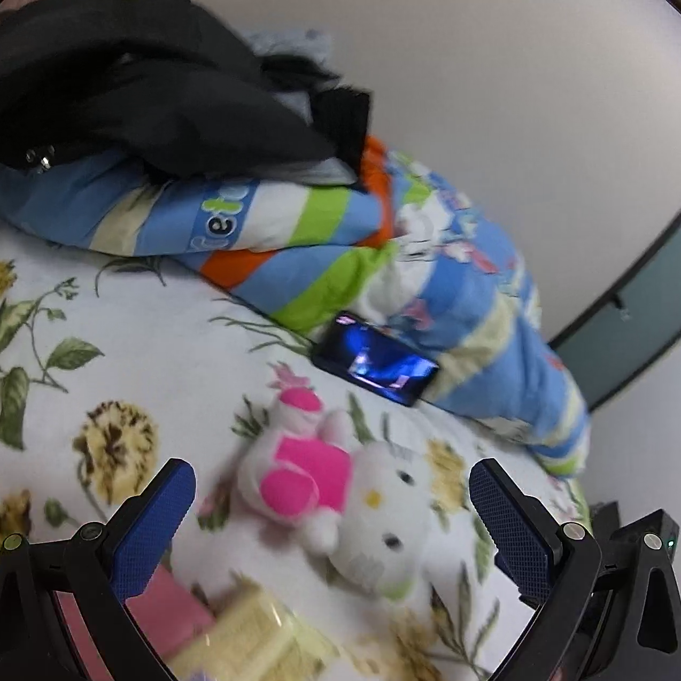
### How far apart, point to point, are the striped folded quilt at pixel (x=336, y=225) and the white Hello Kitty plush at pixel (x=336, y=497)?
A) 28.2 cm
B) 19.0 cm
A

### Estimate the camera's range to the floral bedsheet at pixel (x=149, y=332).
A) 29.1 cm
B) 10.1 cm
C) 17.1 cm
A

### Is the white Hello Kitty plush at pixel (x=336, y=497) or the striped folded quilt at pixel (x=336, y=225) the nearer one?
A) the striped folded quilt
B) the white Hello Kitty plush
B

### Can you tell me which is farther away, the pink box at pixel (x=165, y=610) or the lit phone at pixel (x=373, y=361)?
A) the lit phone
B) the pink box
A

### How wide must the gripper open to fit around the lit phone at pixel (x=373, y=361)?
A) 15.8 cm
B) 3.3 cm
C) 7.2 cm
C

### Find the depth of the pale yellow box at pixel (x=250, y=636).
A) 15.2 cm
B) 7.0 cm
A

